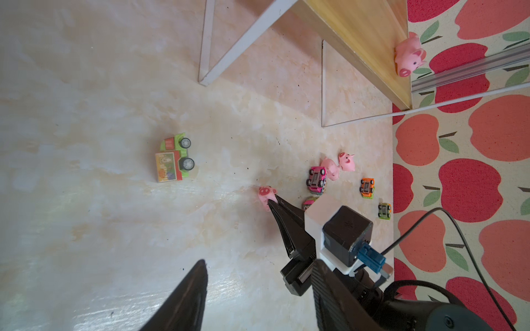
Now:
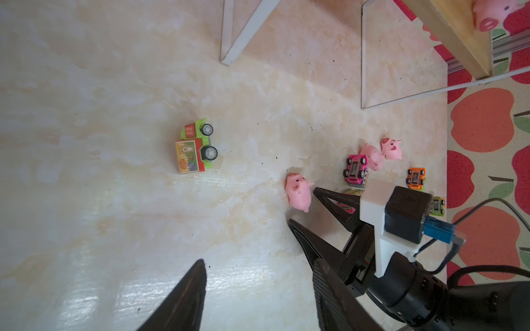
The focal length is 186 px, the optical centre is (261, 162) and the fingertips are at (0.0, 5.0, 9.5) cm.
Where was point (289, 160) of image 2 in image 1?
[259, 170]
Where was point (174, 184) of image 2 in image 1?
[151, 192]
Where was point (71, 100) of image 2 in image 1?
[53, 112]
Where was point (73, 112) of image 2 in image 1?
[54, 123]
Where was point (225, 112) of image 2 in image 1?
[202, 127]
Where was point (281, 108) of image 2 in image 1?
[252, 124]
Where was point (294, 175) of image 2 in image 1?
[263, 184]
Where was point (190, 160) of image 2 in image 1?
[169, 170]
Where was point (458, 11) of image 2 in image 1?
[382, 62]
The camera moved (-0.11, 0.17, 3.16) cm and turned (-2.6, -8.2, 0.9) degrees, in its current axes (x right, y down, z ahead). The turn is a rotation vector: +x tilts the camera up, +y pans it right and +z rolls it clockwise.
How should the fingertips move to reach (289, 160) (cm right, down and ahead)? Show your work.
Match in image 1: (259, 170)
Lens distortion: small
Without the rotation = (259, 170) rotated by (2.6, 8.2, -0.9) degrees = (286, 161)
Shift in x = 286 - 289 = -3 px, too small to triangulate
Depth: about 26.8 cm
Right of the camera = (x - centre x) * depth / focal length = (289 - 261) * 26.8 / 186 = 4.0 cm
Down from the camera = (y - centre y) * depth / focal length = (160 - 162) * 26.8 / 186 = -0.3 cm
Offset = (right, down, depth) - fingertips = (4.0, -0.3, 26.8) - (0.0, 5.0, 9.5) = (4.0, -5.3, 17.3) cm
Between the fingers? no
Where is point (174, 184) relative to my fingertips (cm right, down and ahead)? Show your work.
Match in image 1: (151, 192)
Lens distortion: small
Without the rotation = (151, 192) rotated by (2.6, 8.2, -0.9) degrees = (185, 183)
Shift in x = 185 - 174 = 11 px
Pixels from centre = 185 - 261 = -76 px
Depth = (focal length * move right - pixels from centre * move ahead) / shift = (186 * (-0.11) - (-76) * 3.16) / 11 = (-20.46 - (-240.16)) / 11 = 219.7 / 11 = 20.0 cm
Right of the camera = (x - centre x) * depth / focal length = (174 - 261) * 20.0 / 186 = -9.4 cm
Down from the camera = (y - centre y) * depth / focal length = (184 - 162) * 20.0 / 186 = 2.4 cm
Offset = (right, down, depth) - fingertips = (-9.4, 2.4, 20.0) - (0.0, 5.0, 9.5) = (-9.4, -2.6, 10.5) cm
Between the fingers? no
